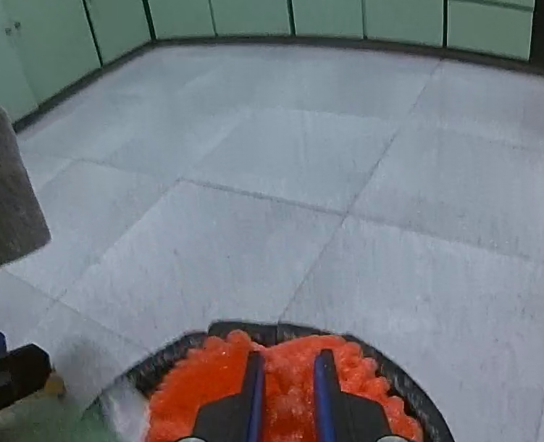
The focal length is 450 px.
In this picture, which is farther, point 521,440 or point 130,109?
point 130,109

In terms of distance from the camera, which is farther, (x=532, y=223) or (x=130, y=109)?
(x=130, y=109)

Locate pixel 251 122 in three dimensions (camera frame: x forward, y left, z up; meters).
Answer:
(1.427, 0.067, 0.322)

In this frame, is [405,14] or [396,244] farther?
[405,14]

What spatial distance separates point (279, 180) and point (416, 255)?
41.8 centimetres

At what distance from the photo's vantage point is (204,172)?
1225mm

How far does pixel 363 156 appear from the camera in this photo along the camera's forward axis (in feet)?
3.858

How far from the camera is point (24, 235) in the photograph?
0.626 meters

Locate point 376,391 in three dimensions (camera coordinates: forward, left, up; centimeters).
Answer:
(12.5, -3.1, -5.1)

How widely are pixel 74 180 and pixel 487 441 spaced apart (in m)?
1.308

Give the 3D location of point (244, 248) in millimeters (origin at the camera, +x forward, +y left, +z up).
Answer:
(948, 59, -59)

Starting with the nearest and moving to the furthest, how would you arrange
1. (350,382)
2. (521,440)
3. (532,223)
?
(350,382), (521,440), (532,223)

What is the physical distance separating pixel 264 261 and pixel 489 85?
1.174 m

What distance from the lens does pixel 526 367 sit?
0.624m

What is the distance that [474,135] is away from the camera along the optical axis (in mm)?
1211

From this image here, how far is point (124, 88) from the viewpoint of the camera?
1.943 meters

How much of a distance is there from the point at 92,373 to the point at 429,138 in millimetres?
1055

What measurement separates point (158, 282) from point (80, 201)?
18.73 inches

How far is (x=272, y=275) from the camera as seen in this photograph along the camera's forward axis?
2.870ft

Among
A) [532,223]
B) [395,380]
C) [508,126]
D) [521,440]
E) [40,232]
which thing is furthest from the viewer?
[508,126]

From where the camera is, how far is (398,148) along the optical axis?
46.76 inches

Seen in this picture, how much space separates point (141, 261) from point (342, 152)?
0.608 m

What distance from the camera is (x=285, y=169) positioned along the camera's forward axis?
3.837 ft
